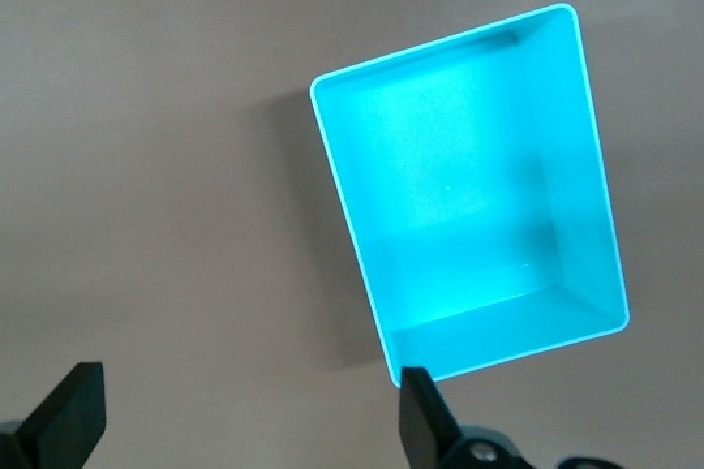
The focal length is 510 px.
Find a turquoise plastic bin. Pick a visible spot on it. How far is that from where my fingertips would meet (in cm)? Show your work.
Where the fingertips would meet: at (256, 377), depth ≈ 16.4 cm
Turquoise plastic bin: at (462, 140), depth ≈ 55.4 cm
Forward = object depth − fingertip depth = 55.4 − 16.4 = 39.0 cm
Right of the fingertips ≈ 20.0 cm
Down from the fingertips ≈ -11.9 cm
Straight-line distance = √(forward² + right² + down²) = √(39.0² + 20.0² + (-11.9)²) = 45.4 cm
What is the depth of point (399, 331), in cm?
59.2
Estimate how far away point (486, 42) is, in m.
0.533
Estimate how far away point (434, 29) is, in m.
0.532
